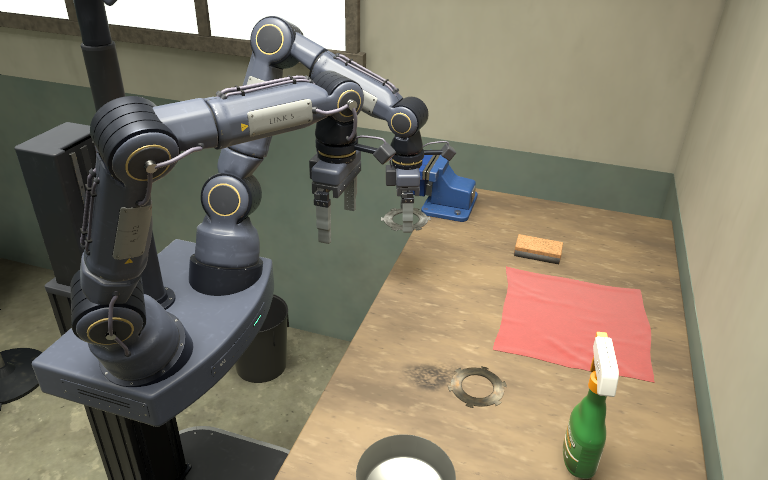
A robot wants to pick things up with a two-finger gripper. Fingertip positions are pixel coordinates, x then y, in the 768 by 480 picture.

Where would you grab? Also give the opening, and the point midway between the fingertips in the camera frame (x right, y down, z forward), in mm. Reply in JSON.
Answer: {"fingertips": [[584, 365], [620, 369]], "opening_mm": 52, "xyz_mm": [322, 188, 916]}

